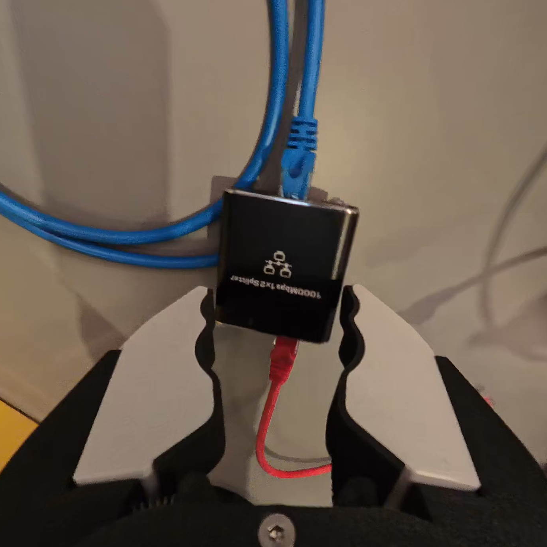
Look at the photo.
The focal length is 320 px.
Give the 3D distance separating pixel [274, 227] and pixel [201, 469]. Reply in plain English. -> The vector from pixel [274, 227] to pixel [201, 469] has a length of 8.7 centimetres.
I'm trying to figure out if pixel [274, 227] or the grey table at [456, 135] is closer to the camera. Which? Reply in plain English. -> Checking pixel [274, 227] against the grey table at [456, 135], the one with less depth is pixel [274, 227].
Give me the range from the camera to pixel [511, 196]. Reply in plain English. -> The camera's distance to pixel [511, 196] comes out to 16.8 centimetres.
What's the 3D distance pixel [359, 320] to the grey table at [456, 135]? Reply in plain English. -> Pixel [359, 320] and the grey table at [456, 135] sit about 10.8 centimetres from each other.
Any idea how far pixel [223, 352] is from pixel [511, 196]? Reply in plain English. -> The segment joining pixel [223, 352] and pixel [511, 196] has a length of 17.6 centimetres.
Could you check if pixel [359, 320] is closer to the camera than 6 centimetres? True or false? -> false
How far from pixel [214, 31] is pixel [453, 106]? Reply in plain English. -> Measured in 3D, the distance from pixel [453, 106] to pixel [214, 31] is 10.3 centimetres.
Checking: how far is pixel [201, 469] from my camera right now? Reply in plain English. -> The z-distance from the camera to pixel [201, 469] is 6.9 centimetres.
